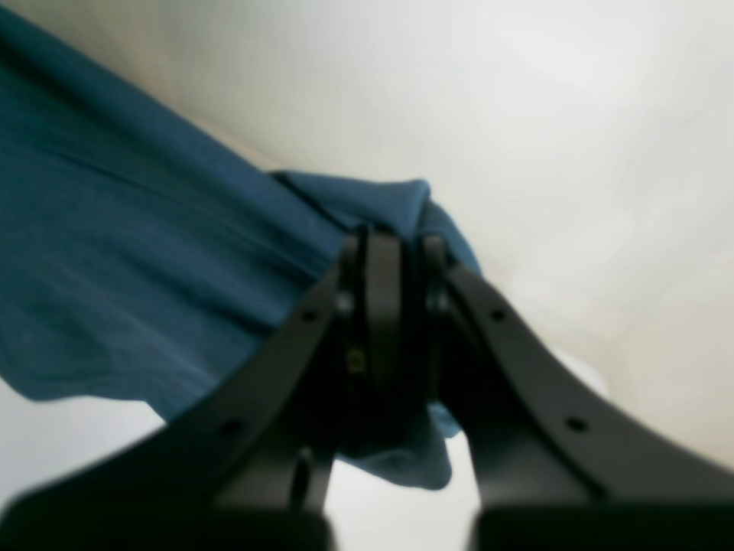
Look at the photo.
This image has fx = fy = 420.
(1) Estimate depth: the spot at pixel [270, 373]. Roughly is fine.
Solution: Roughly 7 cm.
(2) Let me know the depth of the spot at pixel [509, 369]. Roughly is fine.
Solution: Roughly 7 cm.
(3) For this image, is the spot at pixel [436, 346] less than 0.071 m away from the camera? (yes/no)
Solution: No.
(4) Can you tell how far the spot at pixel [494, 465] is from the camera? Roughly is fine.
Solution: Roughly 8 cm.
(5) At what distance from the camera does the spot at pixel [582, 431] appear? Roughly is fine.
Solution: Roughly 6 cm.
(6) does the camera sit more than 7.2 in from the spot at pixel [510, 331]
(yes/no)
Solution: No.
